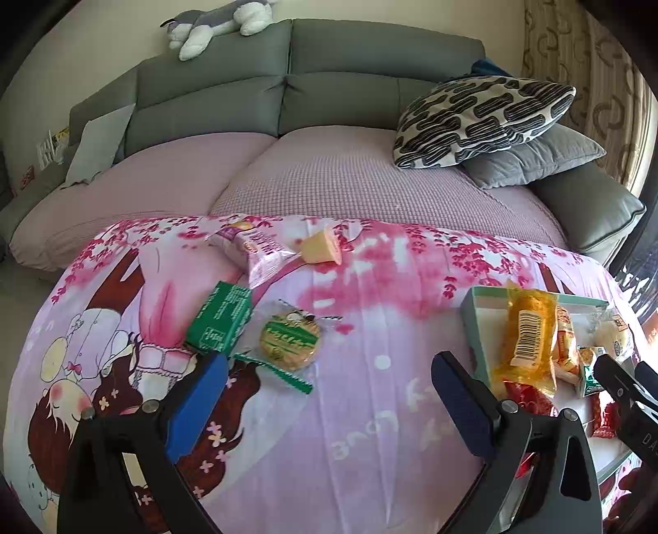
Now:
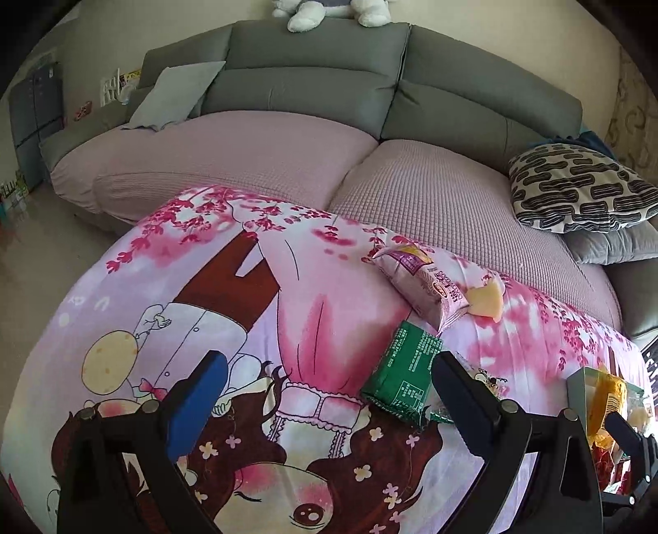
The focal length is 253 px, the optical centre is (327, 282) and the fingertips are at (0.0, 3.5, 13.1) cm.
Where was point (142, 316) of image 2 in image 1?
[70, 324]
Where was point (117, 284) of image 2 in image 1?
[58, 310]
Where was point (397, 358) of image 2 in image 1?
[206, 311]
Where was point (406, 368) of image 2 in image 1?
[211, 317]
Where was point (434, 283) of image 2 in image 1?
[245, 244]
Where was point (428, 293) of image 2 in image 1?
[241, 253]
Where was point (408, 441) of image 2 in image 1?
[226, 383]
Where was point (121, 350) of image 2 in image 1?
[59, 349]
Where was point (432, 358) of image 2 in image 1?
[237, 306]
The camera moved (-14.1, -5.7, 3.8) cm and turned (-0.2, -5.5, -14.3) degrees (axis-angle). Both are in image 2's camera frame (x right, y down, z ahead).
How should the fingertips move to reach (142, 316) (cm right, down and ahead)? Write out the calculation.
In image 1: (70, 324)
Lens distortion: too large to triangulate
Depth ≈ 17.7 cm
Right of the camera ≈ -16.2 cm
Down from the camera ≈ 2.9 cm
Offset = (right, down, depth) - fingertips = (-16.2, 2.9, 17.7) - (0.0, 3.5, 13.1) = (-16.2, -0.6, 4.6) cm
Between the fingers? no
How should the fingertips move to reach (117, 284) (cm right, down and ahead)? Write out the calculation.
In image 1: (58, 310)
Lens distortion: too large to triangulate
Depth ≈ 19.2 cm
Right of the camera ≈ -21.5 cm
Down from the camera ≈ 0.2 cm
Offset = (right, down, depth) - fingertips = (-21.5, 0.2, 19.2) - (0.0, 3.5, 13.1) = (-21.5, -3.3, 6.1) cm
Between the fingers? no
